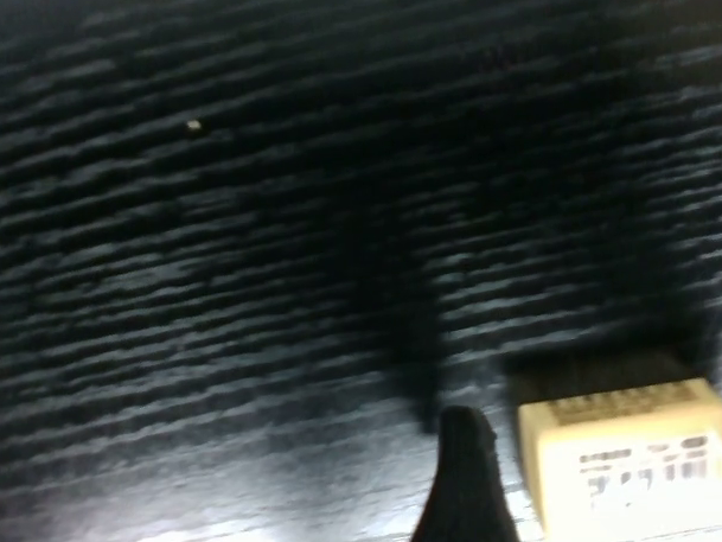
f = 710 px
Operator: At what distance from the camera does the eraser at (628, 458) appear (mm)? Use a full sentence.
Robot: The eraser at (628, 458) is at a depth of 120 mm.
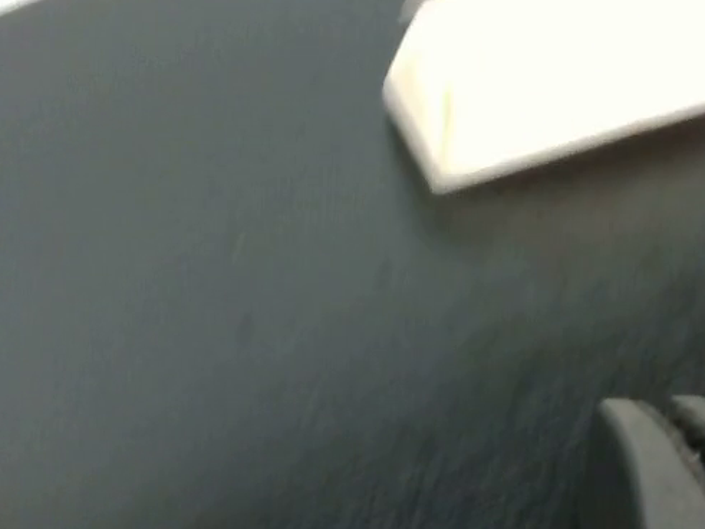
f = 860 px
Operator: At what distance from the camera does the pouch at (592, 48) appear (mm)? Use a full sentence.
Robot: The pouch at (592, 48) is at a depth of 399 mm.
